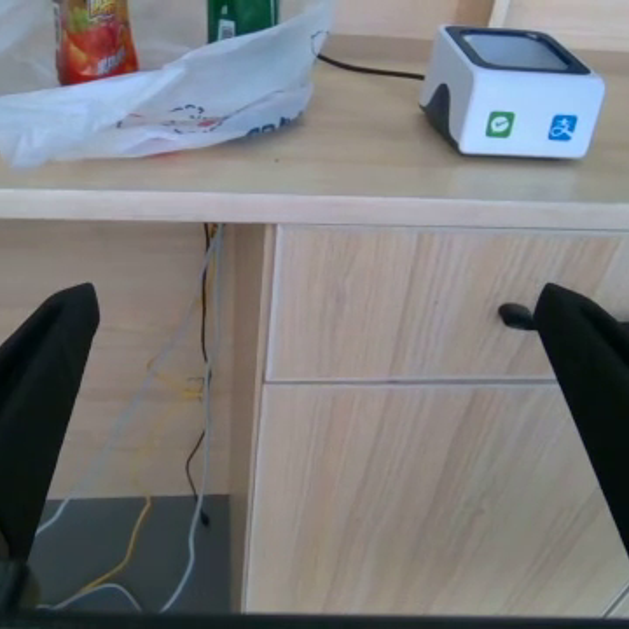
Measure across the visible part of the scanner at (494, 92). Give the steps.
True size ≈ 13.1 cm
Edges: (422, 87), (603, 100)
Size in the image = √((603 − 422)² + (100 − 87)²) = 181 px
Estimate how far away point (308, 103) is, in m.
0.442
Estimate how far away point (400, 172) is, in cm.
36.5
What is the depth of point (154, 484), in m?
1.228
